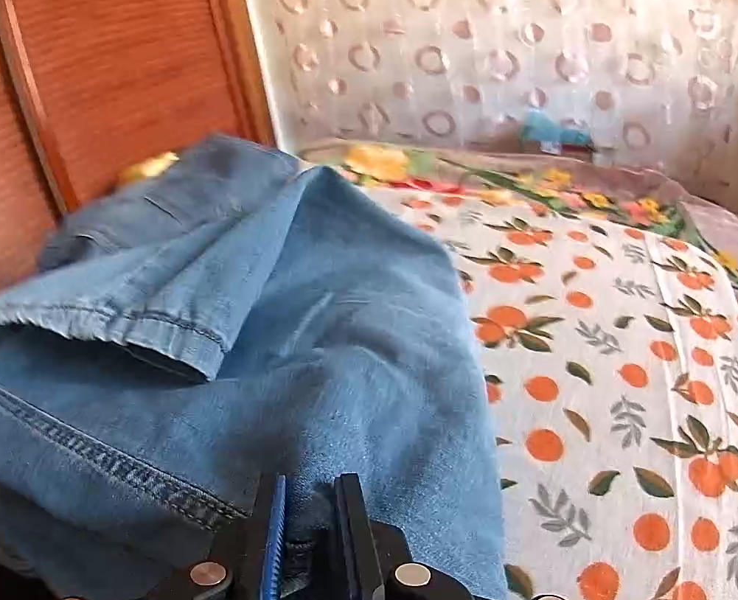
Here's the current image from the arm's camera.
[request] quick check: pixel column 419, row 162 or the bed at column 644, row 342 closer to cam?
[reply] the bed at column 644, row 342
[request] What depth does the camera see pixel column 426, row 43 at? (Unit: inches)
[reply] 73.9in
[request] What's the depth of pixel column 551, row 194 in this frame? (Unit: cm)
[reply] 116.8cm
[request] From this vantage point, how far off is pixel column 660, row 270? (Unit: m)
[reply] 0.356m
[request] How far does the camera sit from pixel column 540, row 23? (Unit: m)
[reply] 1.646m
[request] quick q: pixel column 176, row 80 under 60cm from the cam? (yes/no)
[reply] no
